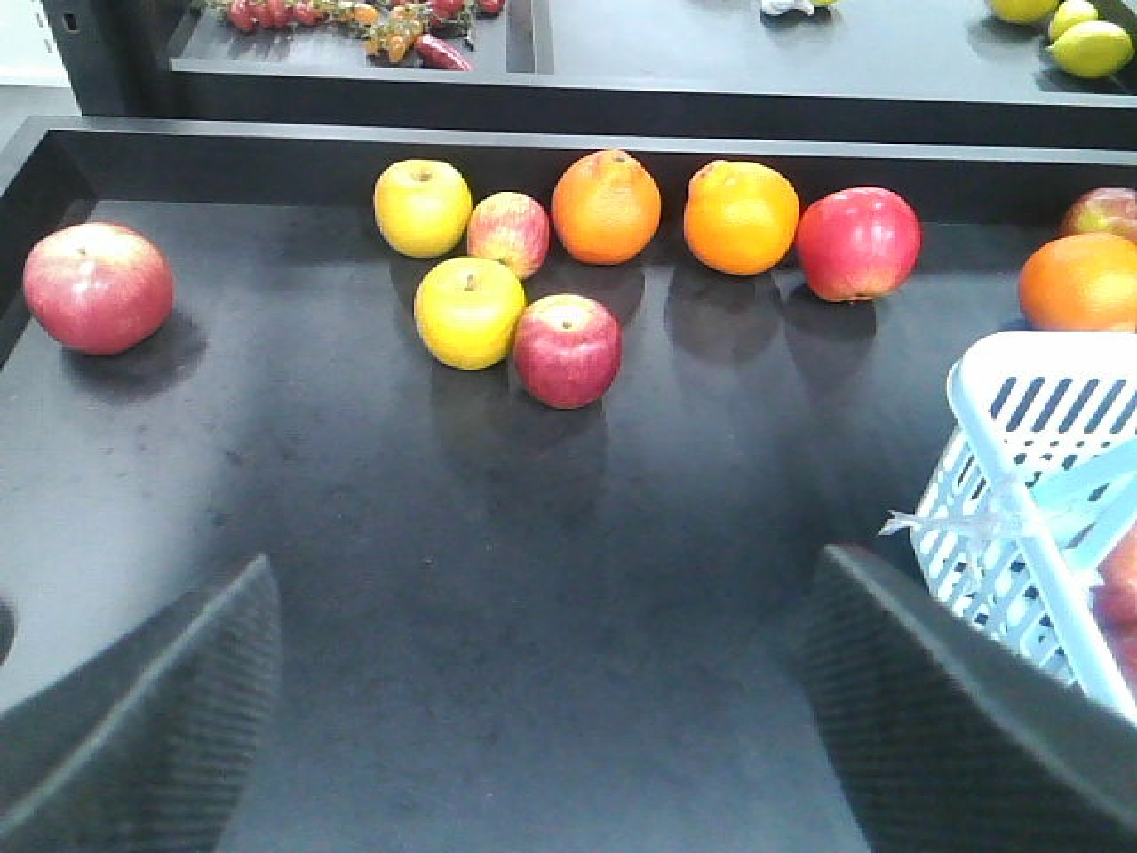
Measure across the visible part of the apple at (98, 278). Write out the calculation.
Actual size ~ 9.1 cm
Opposite edges: (98, 223), (98, 354)
Size in pixels = 354 - 223 = 131 px
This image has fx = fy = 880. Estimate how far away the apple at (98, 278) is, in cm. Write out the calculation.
Depth = focal length * actual size / size in pixels = 880 * 9.1 / 131 = 61.1 cm
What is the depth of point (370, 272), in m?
0.73
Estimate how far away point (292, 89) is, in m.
0.81
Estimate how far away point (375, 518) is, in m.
0.56
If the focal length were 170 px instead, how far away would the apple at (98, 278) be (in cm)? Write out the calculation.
Depth = focal length * actual size / size in pixels = 170 * 9.1 / 131 = 11.8 cm
